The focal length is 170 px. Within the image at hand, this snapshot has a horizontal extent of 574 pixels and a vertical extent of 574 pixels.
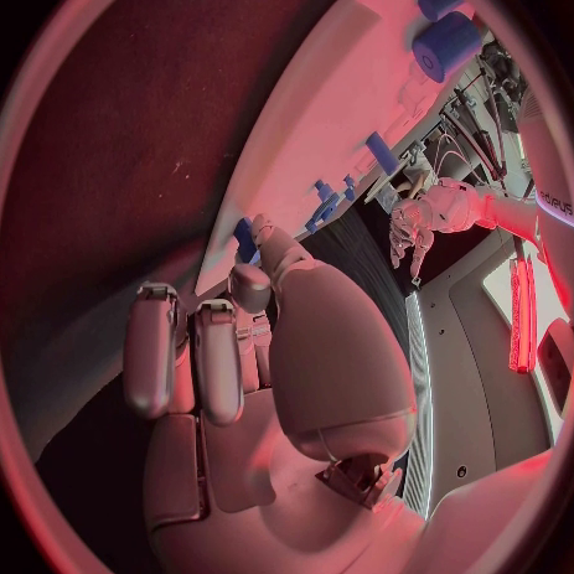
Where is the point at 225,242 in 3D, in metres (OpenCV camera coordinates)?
(-0.051, -0.030, 0.130)

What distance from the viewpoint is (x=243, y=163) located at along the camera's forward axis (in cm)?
7.7

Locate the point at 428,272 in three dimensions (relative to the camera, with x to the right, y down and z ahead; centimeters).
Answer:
(251.7, -22.0, 235.9)

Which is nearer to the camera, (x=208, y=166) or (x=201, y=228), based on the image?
(x=208, y=166)

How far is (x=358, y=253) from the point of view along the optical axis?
6.068 feet

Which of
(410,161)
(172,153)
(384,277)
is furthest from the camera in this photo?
(384,277)

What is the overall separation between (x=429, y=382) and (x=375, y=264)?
4.550ft

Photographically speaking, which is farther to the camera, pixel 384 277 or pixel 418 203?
pixel 384 277

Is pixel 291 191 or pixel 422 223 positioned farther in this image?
pixel 422 223

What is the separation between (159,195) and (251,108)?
5.2 centimetres

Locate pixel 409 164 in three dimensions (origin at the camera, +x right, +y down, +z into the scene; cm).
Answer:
(122.9, -98.9, 124.5)

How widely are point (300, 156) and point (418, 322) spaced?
9.269 ft

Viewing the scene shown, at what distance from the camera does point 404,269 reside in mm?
2563

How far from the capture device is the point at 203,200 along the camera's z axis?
8.5 cm

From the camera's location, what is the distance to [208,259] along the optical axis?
5.21 inches

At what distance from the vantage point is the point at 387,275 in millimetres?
2401

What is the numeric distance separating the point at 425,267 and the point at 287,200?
10.910 ft

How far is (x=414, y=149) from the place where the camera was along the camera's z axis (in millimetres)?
997

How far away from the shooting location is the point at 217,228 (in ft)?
0.352

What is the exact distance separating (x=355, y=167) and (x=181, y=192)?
253 mm

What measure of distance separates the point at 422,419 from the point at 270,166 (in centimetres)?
192.3

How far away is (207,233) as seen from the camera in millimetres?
112

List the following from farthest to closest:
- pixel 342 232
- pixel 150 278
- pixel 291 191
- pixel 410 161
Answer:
pixel 342 232, pixel 410 161, pixel 291 191, pixel 150 278
